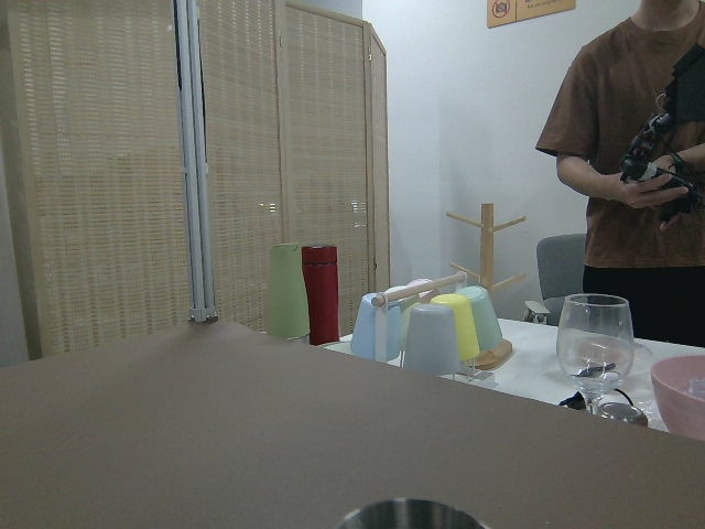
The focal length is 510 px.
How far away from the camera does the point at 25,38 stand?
1.105m

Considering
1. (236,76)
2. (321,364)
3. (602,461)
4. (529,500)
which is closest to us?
(529,500)

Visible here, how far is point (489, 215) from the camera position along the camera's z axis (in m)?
1.009

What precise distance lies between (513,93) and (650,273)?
58.42 inches

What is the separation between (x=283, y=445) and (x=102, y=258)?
100.4cm

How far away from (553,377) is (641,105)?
734 millimetres

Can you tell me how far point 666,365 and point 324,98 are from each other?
1472 mm

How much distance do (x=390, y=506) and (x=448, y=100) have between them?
2586 mm

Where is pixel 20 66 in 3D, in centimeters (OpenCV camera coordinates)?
(-72.2, -43.6, 110.4)

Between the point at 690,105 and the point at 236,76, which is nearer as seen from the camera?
the point at 690,105

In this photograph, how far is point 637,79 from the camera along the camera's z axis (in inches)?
47.01

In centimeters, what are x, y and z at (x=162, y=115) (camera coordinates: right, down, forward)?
(-48.8, -39.0, 131.1)

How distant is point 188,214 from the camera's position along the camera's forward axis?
0.831 meters

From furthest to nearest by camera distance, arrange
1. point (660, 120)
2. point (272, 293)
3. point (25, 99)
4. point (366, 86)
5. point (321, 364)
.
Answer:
point (366, 86)
point (25, 99)
point (660, 120)
point (272, 293)
point (321, 364)

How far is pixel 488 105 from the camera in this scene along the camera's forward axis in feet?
8.327

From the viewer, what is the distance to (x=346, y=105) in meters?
1.897

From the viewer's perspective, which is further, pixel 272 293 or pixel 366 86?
pixel 366 86

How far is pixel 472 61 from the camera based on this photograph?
2562 millimetres

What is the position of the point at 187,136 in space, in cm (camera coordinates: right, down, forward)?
(-26.3, -20.9, 81.5)

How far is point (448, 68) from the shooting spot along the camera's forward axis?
264.3 cm

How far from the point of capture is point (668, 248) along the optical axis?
1.211 m

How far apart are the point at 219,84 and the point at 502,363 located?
107.7 cm

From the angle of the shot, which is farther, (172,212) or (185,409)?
(172,212)
